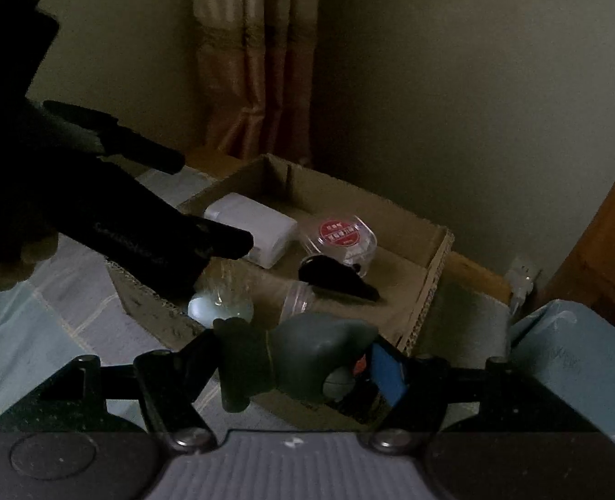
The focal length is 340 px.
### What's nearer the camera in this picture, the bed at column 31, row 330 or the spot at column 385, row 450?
The spot at column 385, row 450.

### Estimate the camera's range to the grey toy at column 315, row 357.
~120mm.

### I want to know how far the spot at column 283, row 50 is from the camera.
~586mm.

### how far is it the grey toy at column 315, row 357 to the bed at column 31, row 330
~331mm.

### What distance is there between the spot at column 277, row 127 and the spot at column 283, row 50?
~171mm.

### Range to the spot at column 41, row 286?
~303mm.

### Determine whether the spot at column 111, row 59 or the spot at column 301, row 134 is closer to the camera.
The spot at column 111, row 59.

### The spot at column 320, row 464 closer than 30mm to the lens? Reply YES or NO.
NO.

